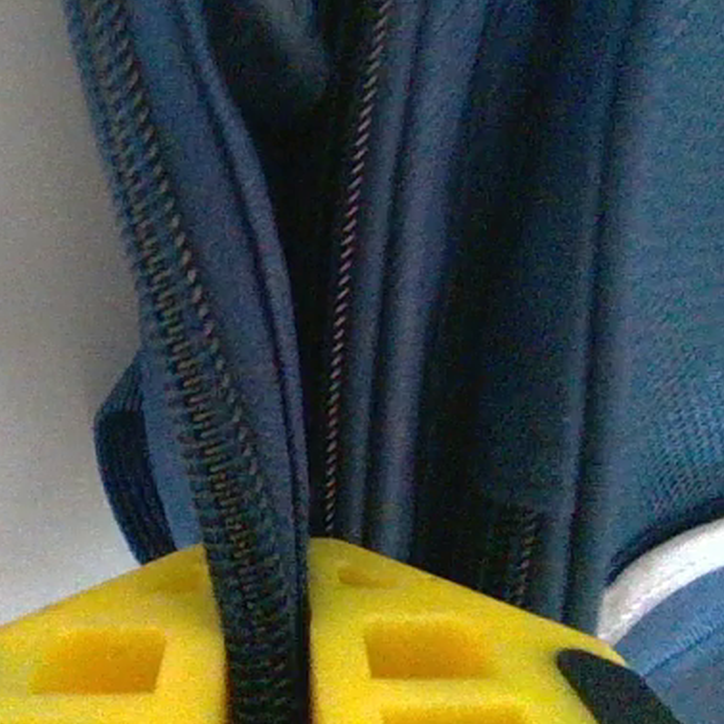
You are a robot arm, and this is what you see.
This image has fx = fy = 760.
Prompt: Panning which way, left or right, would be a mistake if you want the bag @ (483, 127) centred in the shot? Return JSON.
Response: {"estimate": "left"}

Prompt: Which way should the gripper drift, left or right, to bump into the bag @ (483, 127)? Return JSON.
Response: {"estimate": "right"}

